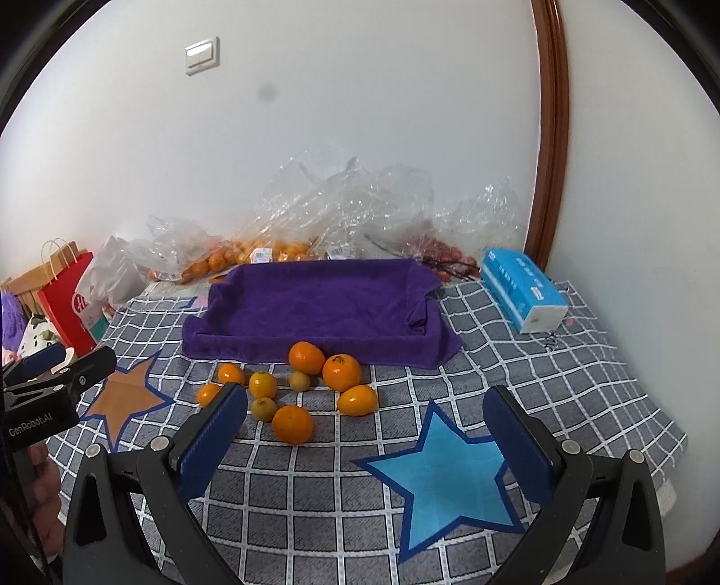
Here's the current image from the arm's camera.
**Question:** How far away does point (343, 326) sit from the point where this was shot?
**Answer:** 39.3 centimeters

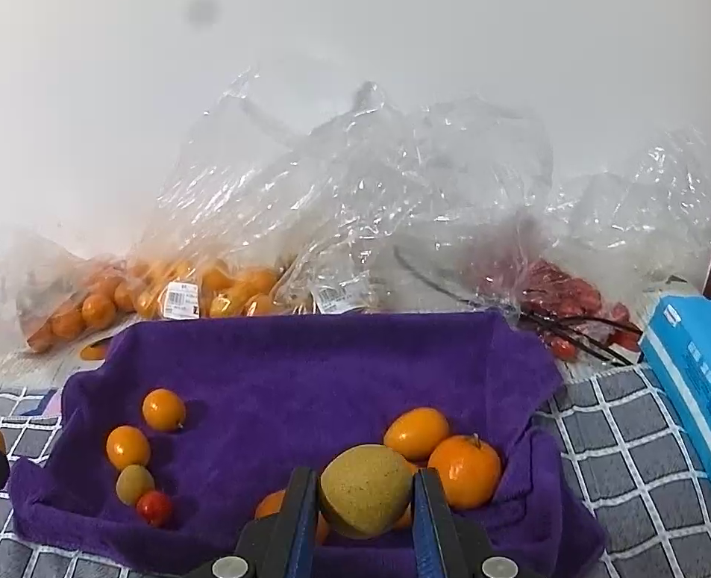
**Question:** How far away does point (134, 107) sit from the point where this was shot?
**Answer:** 44.1 centimeters

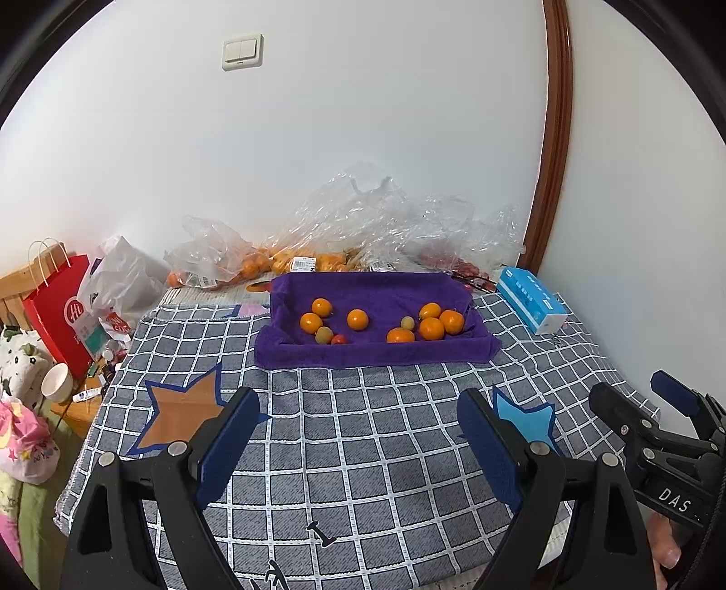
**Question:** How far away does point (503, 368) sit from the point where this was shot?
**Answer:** 39.3 centimeters

